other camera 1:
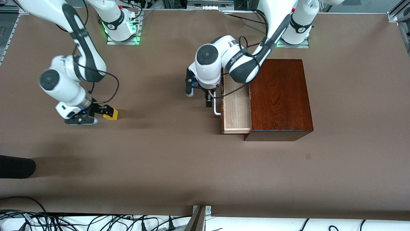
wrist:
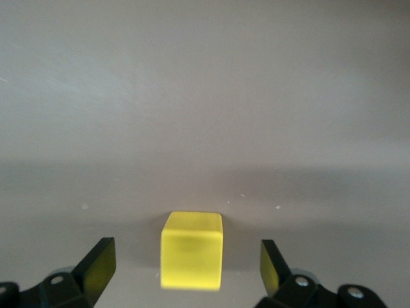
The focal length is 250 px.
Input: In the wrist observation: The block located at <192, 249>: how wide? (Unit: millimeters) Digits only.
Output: 50
